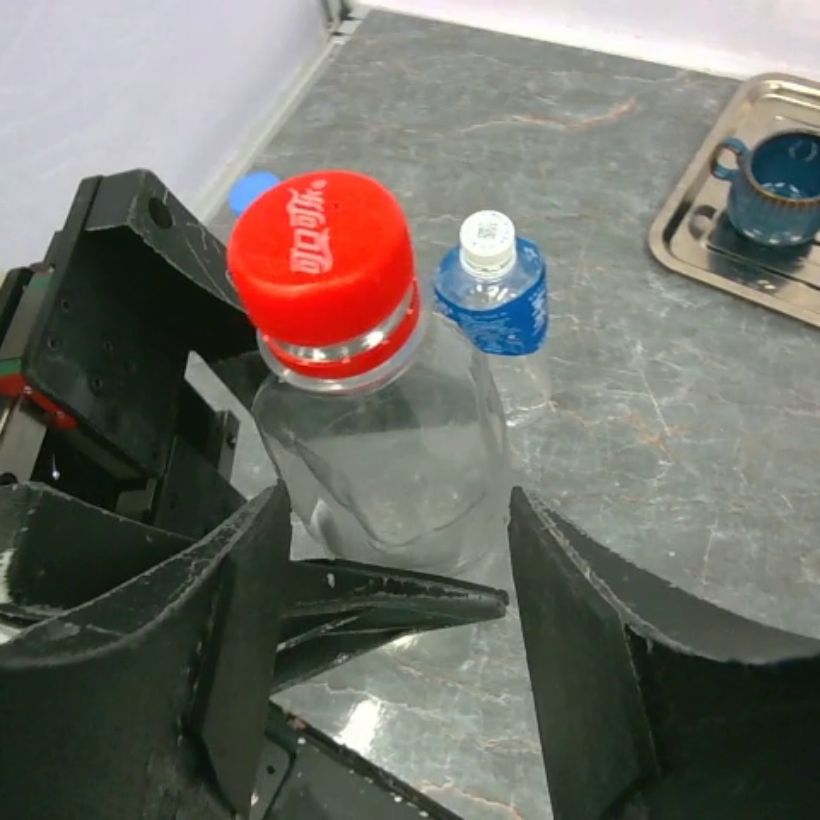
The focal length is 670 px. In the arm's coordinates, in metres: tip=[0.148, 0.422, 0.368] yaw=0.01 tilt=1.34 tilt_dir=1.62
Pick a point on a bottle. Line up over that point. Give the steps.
Bottle: at (378, 410)
Going straight down, the gripper lands at: (398, 504)
Offset right in the picture ≈ 0.001 m
Offset up in the picture ≈ 0.010 m
Picture right, in the arm's axes = (cos(yaw), sin(yaw)) = (cos(0.01), sin(0.01)) = (1.000, 0.010)
Picture up, in the arm's axes = (-sin(yaw), cos(yaw)) = (-0.010, 1.000)
Move = offset right · picture right + offset up · picture up = 0.001 · (1.000, 0.010) + 0.010 · (-0.010, 1.000) = (0.001, 0.010) m
Target = tip + move = (0.148, 0.422) + (0.001, 0.010) = (0.149, 0.432) m
Length of the move = √(0.001² + 0.010²) = 0.010 m
Lined up already (within 0.02 m)? 0.010 < 0.02, so yes
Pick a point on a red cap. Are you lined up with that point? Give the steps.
Red cap: at (320, 251)
Going straight down, the gripper lands at: (398, 504)
Offset right in the picture ≈ 0.000 m
Offset up in the picture ≈ 0.018 m
Picture right, in the arm's axes = (cos(yaw), sin(yaw)) = (cos(0.01), sin(0.01)) = (1.000, 0.010)
Picture up, in the arm's axes = (-sin(yaw), cos(yaw)) = (-0.010, 1.000)
Move = offset right · picture right + offset up · picture up = 0.000 · (1.000, 0.010) + 0.018 · (-0.010, 1.000) = (0.000, 0.018) m
Target = tip + move = (0.148, 0.422) + (0.000, 0.018) = (0.148, 0.440) m
Length of the move = √(0.000² + 0.018²) = 0.018 m
Lined up (within 0.02 m)? 0.018 < 0.02, so yes
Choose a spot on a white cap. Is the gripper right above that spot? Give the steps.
White cap: at (487, 234)
Going straight down, the gripper lands at: (398, 504)
Offset right in the picture ≈ 0.023 m
Offset up in the picture ≈ 0.201 m
Picture right, in the arm's axes = (cos(yaw), sin(yaw)) = (cos(0.01), sin(0.01)) = (1.000, 0.010)
Picture up, in the arm's axes = (-sin(yaw), cos(yaw)) = (-0.010, 1.000)
Move = offset right · picture right + offset up · picture up = 0.023 · (1.000, 0.010) + 0.201 · (-0.010, 1.000) = (0.021, 0.201) m
Target = tip + move = (0.148, 0.422) + (0.021, 0.201) = (0.169, 0.623) m
Length of the move = √(0.021² + 0.201²) = 0.202 m
Lined up (within 0.02 m)? 0.202 ≥ 0.02, so no
